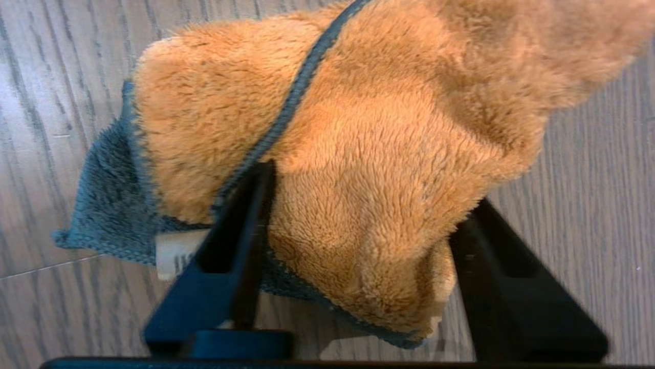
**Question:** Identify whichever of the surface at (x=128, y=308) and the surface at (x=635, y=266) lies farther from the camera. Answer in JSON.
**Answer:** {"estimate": "surface at (x=635, y=266)"}

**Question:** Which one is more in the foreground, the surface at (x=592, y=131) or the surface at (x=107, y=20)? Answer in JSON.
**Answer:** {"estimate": "surface at (x=107, y=20)"}

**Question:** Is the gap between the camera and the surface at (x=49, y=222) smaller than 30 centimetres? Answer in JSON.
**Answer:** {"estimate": true}

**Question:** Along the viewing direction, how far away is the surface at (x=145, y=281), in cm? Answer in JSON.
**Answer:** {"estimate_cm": 12.7}

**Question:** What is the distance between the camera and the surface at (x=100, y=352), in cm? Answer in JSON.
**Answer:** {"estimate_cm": 12.5}

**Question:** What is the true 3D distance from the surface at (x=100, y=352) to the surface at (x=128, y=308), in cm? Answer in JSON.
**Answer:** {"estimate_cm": 1.9}

